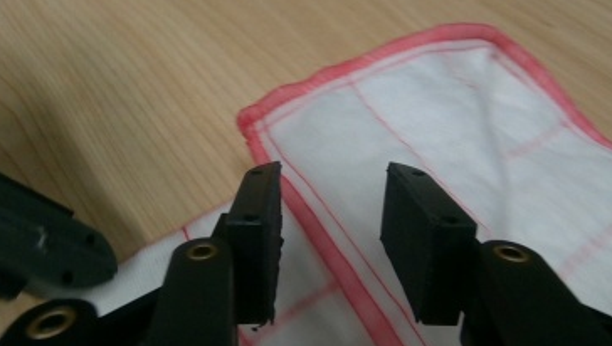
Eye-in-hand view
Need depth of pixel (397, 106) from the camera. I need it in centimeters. 17.5 centimeters
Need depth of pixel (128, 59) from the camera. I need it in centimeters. 17.7 centimeters
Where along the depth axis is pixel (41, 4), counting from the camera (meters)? 0.193 meters
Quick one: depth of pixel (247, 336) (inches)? 4.6 inches
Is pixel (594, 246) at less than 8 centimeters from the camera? No
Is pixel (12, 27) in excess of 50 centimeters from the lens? No
